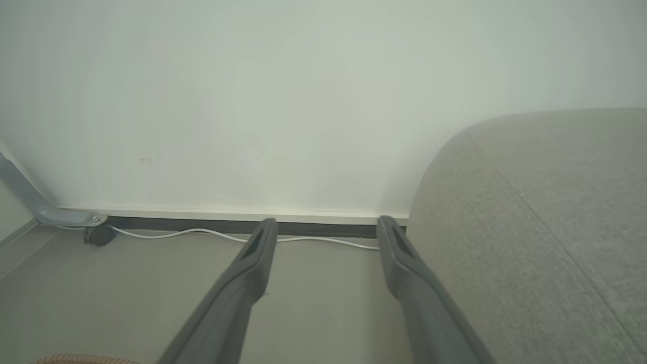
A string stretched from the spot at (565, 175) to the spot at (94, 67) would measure 0.678m.
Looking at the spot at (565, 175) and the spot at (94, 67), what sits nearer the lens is the spot at (565, 175).
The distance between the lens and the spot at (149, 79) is 0.438m.
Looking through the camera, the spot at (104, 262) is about 0.599m away.
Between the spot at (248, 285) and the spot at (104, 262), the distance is 0.736m.
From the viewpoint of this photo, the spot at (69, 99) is 0.480m away.
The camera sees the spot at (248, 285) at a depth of 0.080m.
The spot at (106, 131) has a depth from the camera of 0.517m.
